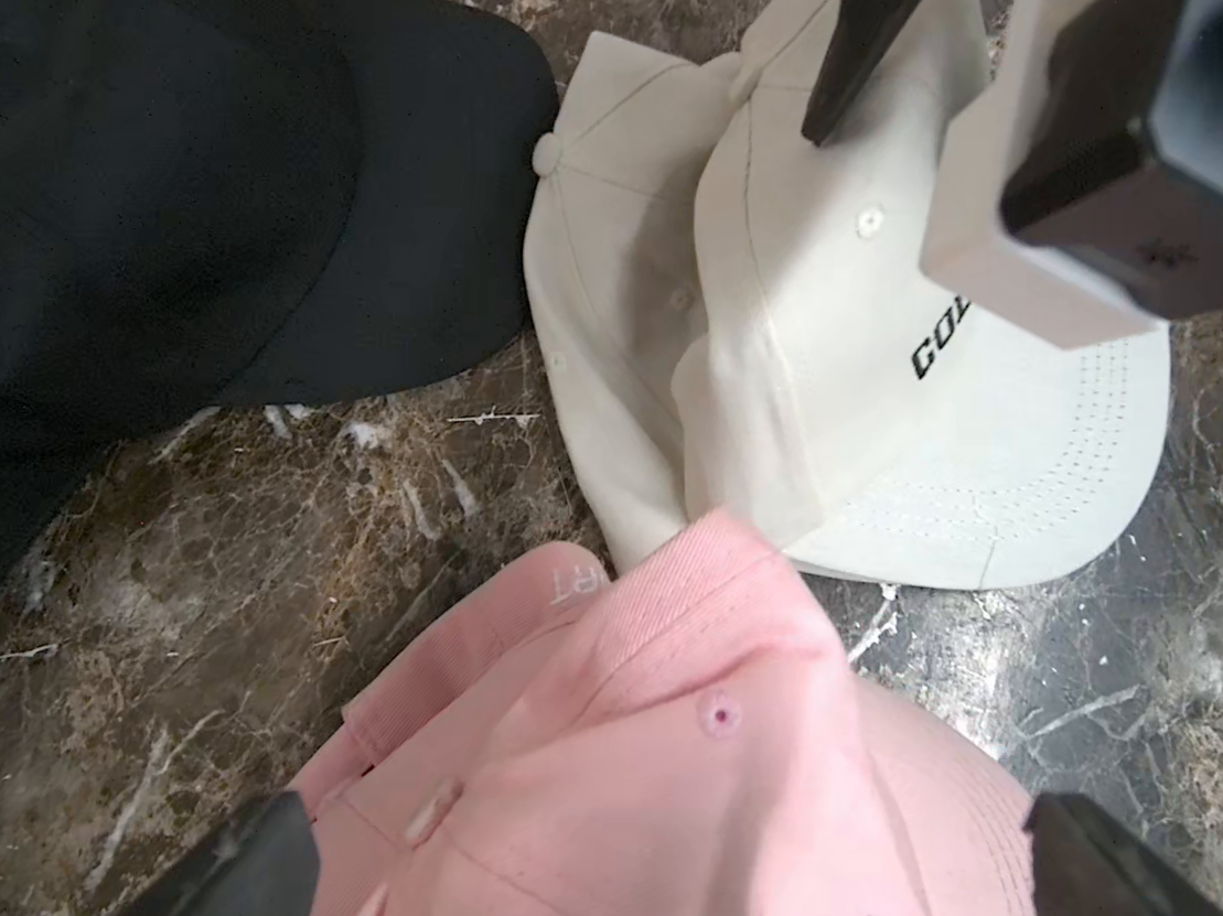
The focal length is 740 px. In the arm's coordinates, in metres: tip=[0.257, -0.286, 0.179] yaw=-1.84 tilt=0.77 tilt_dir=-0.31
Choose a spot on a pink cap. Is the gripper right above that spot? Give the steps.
Pink cap: at (600, 666)
Going straight down, the gripper lands at: (657, 776)
Error right in the image ≈ -0.011 m
Error up in the image ≈ 0.018 m
Image right, in the arm's axes = (cos(yaw), sin(yaw)) = (cos(-1.84), sin(-1.84)) = (-0.266, -0.964)
Image up, in the arm's axes = (-sin(yaw), cos(yaw)) = (0.964, -0.266)
Move = error right × image right + error up × image up = -0.011 × (-0.266, -0.964) + 0.018 × (0.964, -0.266) = (0.020, 0.006) m
Goal = tip + move = (0.257, -0.286) + (0.020, 0.006) = (0.277, -0.280) m
Distance to move = √(0.020² + 0.006²) = 0.021 m
Lined up (within 0.02 m)? 0.021 ≥ 0.02, so no
